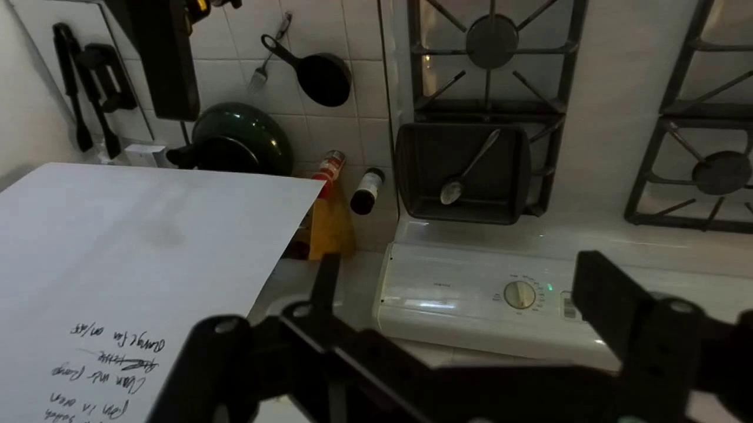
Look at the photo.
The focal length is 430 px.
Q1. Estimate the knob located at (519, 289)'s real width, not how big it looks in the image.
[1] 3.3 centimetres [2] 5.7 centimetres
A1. [2]

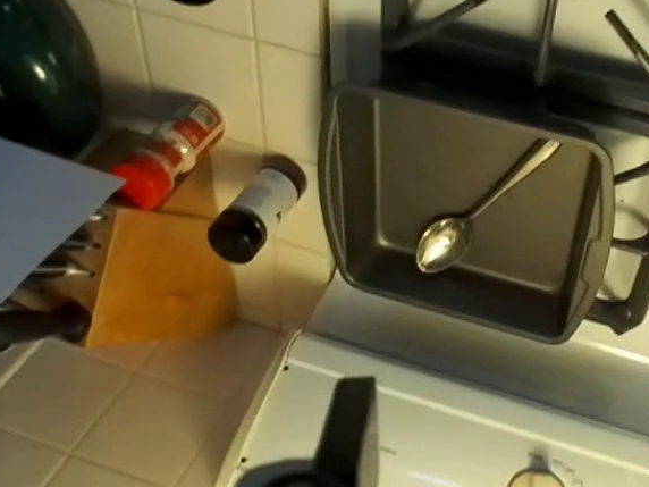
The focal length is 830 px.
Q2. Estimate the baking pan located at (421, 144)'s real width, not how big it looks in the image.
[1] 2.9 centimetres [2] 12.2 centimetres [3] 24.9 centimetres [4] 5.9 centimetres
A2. [3]

